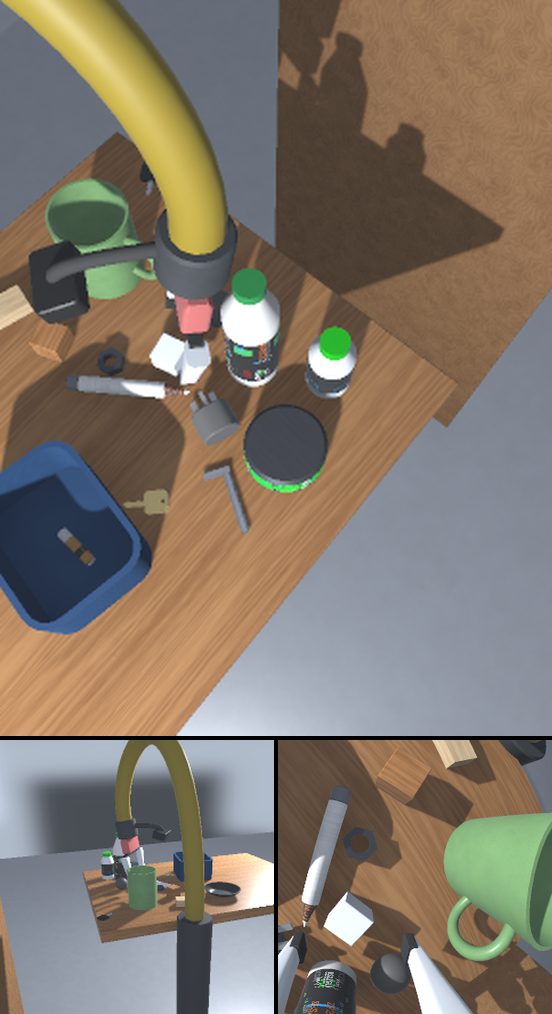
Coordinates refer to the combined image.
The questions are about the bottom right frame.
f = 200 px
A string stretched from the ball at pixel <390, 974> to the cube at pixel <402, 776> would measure 0.164 meters.
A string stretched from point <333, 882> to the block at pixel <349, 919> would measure 0.041 meters.
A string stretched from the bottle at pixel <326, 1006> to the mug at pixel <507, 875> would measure 0.156 meters.
